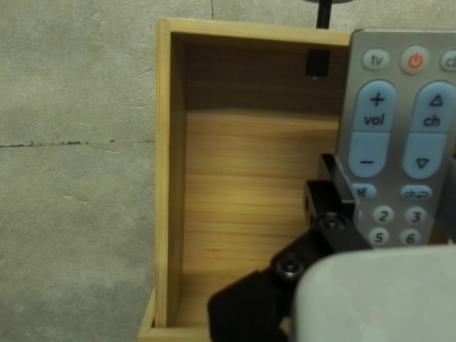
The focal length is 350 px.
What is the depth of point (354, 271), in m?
0.076
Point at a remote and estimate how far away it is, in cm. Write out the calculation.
Location: (412, 67)
Opposite edges: (338, 128), (455, 144)
Size in the image = √((455 - 338)² + (144 - 128)²) = 118 px
Real size ≈ 4.8 cm
Distance from the camera = focal length · real size / size in the image = 350 · 4.8 / 118 = 14.2 cm
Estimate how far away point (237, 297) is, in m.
0.096
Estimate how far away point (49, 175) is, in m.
0.317
